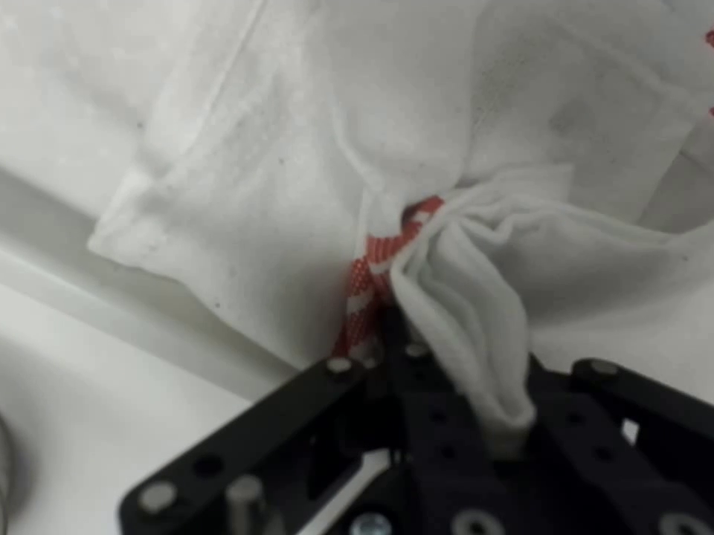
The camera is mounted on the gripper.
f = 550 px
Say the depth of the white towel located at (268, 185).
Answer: 0.159 m
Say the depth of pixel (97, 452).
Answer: 0.194 m
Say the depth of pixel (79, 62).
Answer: 0.143 m
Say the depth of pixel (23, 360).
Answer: 0.175 m
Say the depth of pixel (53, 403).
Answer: 0.183 m
